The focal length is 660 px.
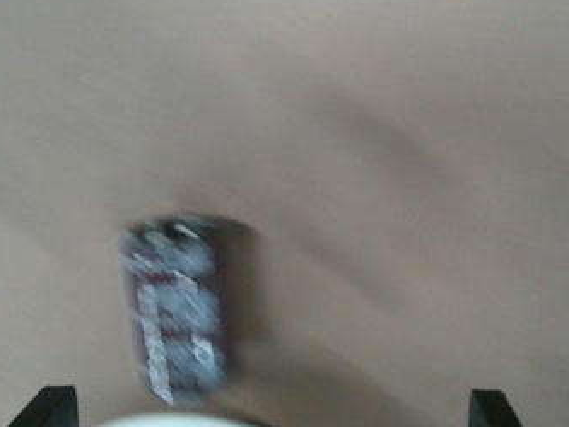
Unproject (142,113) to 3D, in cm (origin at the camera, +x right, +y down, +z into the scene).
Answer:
(-4.2, -3.0, 19.6)

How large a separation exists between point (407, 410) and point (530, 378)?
1.51 inches

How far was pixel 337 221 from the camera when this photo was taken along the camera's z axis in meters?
0.191

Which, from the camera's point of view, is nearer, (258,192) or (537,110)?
(537,110)

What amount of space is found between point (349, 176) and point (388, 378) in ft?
0.210

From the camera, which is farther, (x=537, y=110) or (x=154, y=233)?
(x=154, y=233)

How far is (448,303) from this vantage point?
7.46 inches

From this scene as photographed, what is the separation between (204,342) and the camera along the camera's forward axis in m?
0.188

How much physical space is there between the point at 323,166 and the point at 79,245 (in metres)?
0.086

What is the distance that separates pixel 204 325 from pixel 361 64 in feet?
0.274

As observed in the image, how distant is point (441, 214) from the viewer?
0.182m

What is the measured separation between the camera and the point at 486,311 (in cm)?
18.7

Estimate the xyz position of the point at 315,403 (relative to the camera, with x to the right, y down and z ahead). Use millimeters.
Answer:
(10, 60, 212)

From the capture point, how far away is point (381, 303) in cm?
19.5

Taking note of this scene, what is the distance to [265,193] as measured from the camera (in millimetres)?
194

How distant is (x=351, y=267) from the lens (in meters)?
0.194

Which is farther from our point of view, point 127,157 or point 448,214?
point 127,157

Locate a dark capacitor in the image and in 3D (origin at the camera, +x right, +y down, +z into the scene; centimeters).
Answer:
(178, 308), at (-2.9, 2.6, 18.6)
